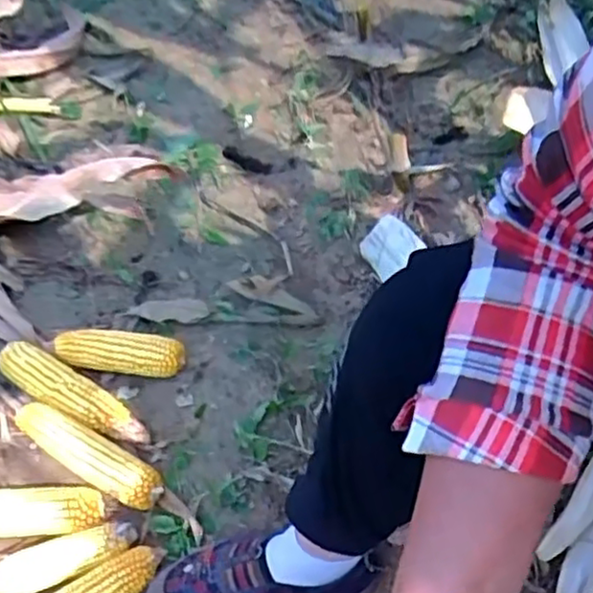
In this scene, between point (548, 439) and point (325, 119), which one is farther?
point (325, 119)

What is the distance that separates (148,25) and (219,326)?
0.936 metres

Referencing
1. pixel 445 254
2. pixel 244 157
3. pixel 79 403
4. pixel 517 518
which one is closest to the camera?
pixel 517 518

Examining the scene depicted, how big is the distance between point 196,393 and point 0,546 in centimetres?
28.8

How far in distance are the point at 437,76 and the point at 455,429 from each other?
39.44 inches

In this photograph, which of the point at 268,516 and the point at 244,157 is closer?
the point at 268,516

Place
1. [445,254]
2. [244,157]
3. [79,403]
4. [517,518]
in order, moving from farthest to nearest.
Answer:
1. [244,157]
2. [79,403]
3. [445,254]
4. [517,518]

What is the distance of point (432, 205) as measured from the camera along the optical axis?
3.514ft

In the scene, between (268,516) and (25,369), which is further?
(25,369)

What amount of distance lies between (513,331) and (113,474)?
62.7 cm

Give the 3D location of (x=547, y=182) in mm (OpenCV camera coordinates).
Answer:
(115, -51, 320)

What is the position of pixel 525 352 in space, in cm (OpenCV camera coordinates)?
(10.6, 2.6, 31.6)

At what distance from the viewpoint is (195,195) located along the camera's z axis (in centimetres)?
116.8

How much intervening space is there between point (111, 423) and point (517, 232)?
667 millimetres

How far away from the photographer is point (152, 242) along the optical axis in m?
1.142

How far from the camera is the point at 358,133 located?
1.223m

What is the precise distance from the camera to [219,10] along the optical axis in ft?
5.305

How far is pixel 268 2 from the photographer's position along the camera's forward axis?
1555 millimetres

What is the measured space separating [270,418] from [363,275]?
0.256 metres

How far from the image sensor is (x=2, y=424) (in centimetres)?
90.2

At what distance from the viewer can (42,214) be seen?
1.093 m

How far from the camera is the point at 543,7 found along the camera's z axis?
1069mm

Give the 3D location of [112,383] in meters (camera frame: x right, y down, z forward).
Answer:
(-0.240, 0.120, 0.960)
